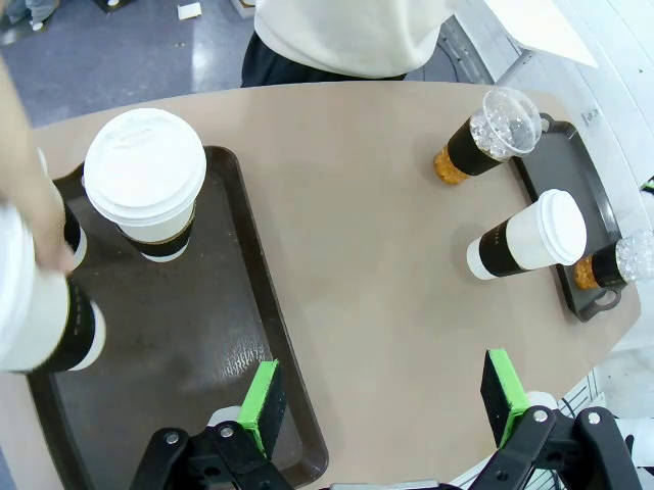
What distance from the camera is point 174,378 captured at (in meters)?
0.346

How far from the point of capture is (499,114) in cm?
39.3

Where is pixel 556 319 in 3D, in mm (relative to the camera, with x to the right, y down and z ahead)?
(386, 115, 534)

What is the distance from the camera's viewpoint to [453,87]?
1.992 ft

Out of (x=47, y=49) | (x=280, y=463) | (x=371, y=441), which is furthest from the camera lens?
(x=47, y=49)

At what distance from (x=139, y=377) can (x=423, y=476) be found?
358 mm

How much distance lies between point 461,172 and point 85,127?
0.510m

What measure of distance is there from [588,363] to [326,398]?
0.502 metres

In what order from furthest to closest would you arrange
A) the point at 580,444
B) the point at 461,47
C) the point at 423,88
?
the point at 461,47, the point at 423,88, the point at 580,444

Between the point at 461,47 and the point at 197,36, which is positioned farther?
the point at 461,47

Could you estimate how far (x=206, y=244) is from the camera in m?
0.395

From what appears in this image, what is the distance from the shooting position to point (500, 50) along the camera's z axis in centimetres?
177.9

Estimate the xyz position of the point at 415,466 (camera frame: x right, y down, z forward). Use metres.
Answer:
(0.110, 0.269, 0.399)

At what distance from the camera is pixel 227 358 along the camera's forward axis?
37.0 cm

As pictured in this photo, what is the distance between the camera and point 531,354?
498 mm

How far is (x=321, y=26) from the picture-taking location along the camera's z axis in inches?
19.46

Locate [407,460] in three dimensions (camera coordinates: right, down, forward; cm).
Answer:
(9.9, 25.9, 39.9)

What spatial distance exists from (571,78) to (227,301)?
1.900m

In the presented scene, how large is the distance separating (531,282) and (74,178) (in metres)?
0.658

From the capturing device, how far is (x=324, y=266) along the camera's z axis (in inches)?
17.13

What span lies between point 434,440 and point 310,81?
0.606m

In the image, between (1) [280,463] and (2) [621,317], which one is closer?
(1) [280,463]
